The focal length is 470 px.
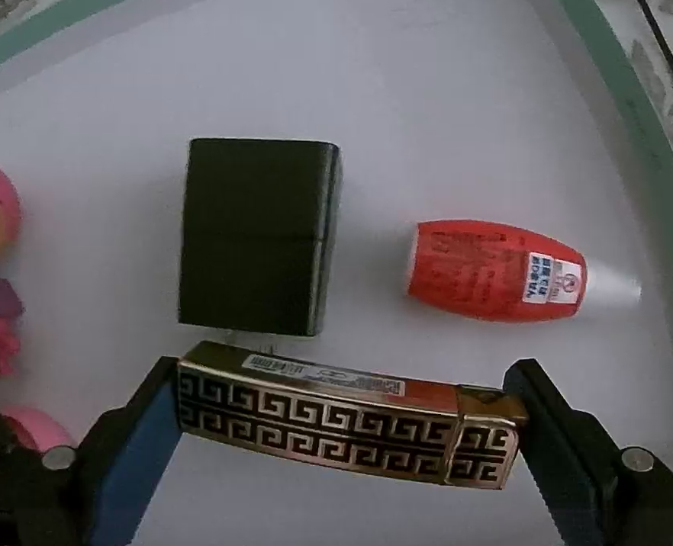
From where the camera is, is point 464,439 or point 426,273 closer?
point 464,439

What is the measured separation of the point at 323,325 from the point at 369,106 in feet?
0.24

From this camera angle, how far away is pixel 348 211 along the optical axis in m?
0.15

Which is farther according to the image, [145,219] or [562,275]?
[145,219]

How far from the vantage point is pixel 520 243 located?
0.410 feet

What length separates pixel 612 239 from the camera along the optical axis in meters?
0.14

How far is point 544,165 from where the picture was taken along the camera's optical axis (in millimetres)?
147

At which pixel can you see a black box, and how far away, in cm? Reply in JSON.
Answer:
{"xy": [259, 239], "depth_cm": 11.9}

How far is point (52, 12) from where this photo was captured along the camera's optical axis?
13.8 centimetres

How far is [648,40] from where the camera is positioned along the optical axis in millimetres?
153

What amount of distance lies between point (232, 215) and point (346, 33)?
0.09 metres

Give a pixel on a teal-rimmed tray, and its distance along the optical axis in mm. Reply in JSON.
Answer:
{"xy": [599, 30], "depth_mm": 128}

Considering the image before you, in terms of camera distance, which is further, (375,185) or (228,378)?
(375,185)

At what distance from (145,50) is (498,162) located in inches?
5.52

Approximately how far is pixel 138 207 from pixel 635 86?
175 millimetres

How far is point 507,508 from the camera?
0.14 metres

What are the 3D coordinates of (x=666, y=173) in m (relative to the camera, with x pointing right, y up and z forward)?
(0.108, 0.030, 0.123)

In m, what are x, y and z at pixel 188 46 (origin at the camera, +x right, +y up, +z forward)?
(-0.057, 0.086, 0.158)

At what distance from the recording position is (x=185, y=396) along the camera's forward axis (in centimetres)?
10.5

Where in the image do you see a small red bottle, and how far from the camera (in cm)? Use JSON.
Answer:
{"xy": [494, 270], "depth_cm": 12.4}
